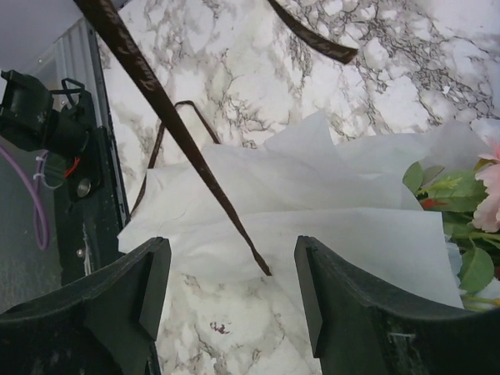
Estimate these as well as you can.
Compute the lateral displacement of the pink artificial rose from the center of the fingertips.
7.1 inches to the right.
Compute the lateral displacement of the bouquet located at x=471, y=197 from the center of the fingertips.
7.1 inches to the right.
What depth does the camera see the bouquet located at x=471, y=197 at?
9.8 inches.
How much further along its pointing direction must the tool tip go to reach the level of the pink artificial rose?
2.3 inches.
